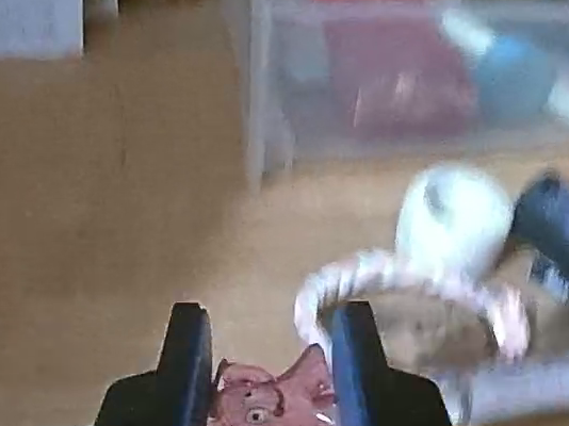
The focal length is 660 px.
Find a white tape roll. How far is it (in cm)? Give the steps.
Position in the image: (455, 217)
Opposite edges: (403, 203), (509, 233)
Apparent size = √((509 − 403)² + (233 − 203)²) = 110 px
True size ≈ 3.8 cm
Depth = focal length × true size ÷ apparent size = 660 × 3.8 ÷ 110 = 22.8 cm
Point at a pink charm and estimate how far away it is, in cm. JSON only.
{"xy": [260, 410], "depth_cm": 11.9}
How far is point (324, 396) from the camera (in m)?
0.124
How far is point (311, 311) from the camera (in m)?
0.199
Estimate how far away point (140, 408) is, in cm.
8.6
